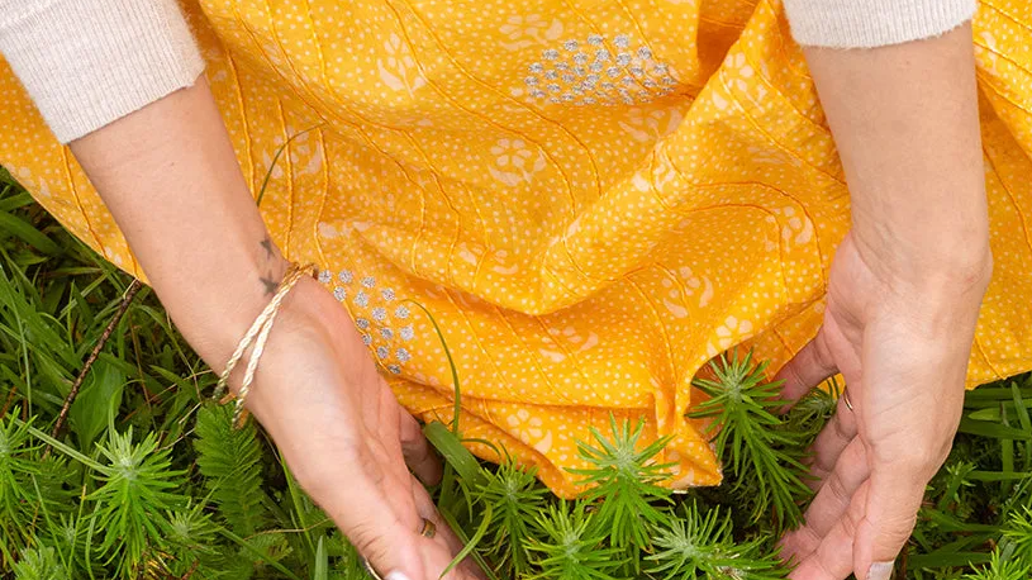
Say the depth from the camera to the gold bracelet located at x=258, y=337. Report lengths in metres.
0.84m.
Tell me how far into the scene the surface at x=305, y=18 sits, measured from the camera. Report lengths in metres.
0.83m.
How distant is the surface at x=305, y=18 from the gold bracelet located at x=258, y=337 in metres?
0.12m.
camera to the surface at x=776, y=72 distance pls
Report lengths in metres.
0.80m.
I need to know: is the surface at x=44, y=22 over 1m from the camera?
No.
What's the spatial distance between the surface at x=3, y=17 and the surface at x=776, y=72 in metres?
0.28m.
